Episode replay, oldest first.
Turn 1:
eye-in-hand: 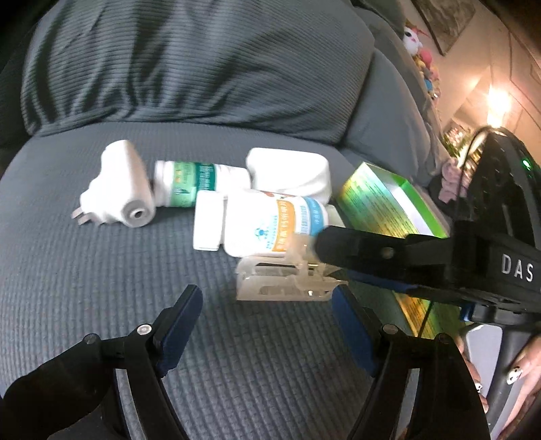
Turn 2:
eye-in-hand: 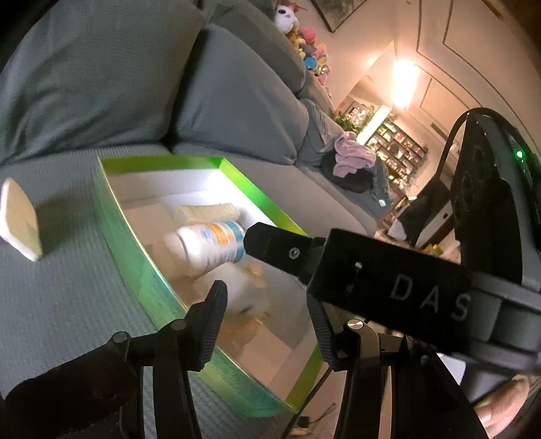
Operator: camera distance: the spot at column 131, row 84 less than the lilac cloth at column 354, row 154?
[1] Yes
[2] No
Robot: [1] Yes
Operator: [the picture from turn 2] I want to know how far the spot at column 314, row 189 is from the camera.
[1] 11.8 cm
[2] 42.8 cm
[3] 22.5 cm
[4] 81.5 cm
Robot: [4] 81.5 cm
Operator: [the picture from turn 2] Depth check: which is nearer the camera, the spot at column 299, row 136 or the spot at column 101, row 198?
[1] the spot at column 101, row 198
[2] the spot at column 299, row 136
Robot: [1] the spot at column 101, row 198
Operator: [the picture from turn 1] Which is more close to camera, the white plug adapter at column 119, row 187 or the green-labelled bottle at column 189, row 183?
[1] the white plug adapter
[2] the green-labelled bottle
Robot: [1] the white plug adapter
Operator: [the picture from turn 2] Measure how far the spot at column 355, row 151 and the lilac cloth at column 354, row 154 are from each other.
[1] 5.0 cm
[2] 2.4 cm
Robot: [2] 2.4 cm
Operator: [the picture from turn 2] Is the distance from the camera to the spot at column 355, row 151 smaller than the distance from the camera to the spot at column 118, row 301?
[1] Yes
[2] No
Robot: [2] No
